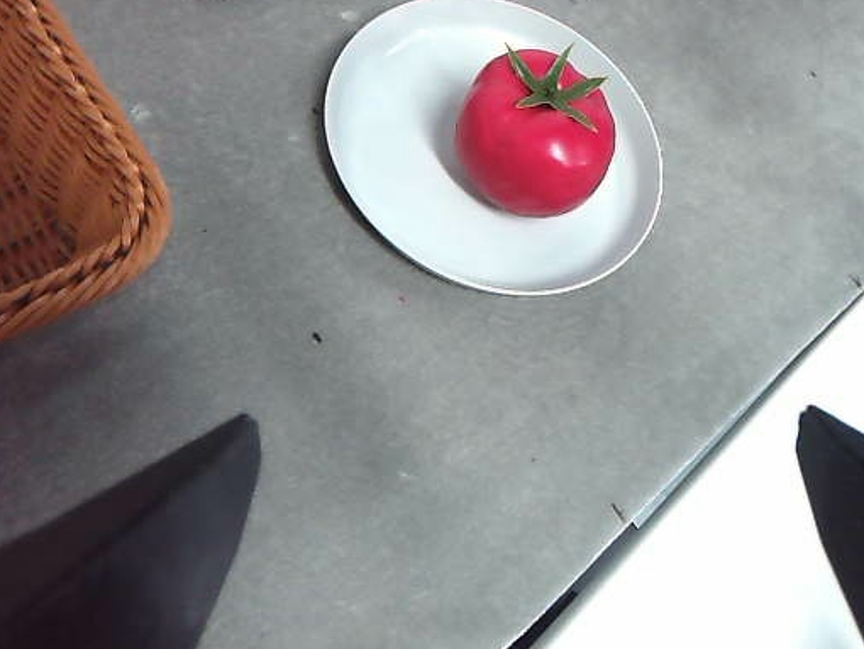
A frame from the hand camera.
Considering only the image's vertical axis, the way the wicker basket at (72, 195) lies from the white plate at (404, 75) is down.
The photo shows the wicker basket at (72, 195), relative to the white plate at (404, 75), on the left.
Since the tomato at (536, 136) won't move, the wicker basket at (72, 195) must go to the right in the image to meet it.
